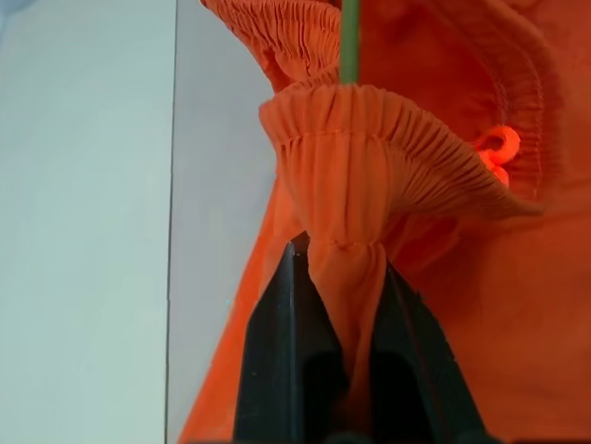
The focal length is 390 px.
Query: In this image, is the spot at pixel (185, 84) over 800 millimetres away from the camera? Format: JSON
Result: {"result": false}
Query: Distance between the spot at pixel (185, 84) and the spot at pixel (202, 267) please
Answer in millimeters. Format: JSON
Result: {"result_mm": 208}
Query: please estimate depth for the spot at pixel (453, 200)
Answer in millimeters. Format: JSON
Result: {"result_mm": 88}
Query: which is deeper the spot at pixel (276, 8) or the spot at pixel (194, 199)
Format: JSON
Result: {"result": "spot at pixel (194, 199)"}
